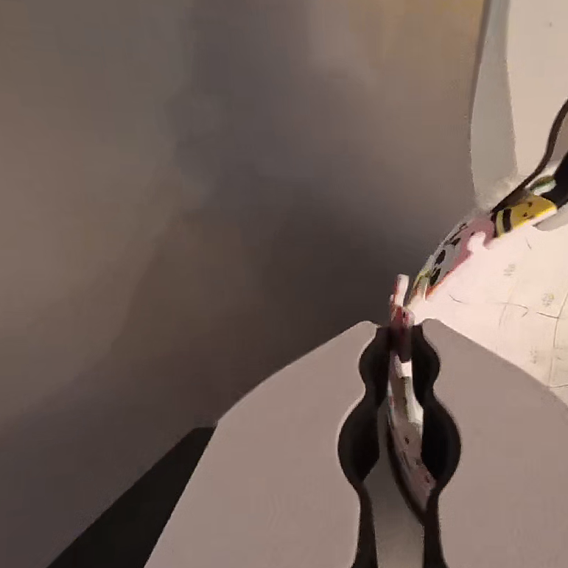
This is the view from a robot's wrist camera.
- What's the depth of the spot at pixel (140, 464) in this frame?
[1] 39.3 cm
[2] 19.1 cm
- [2] 19.1 cm
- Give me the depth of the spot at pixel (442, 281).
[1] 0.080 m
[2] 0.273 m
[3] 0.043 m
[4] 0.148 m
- [4] 0.148 m
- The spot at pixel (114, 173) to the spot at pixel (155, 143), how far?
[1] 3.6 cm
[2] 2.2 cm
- [2] 2.2 cm
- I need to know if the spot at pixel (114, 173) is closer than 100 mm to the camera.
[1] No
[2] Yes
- [1] No
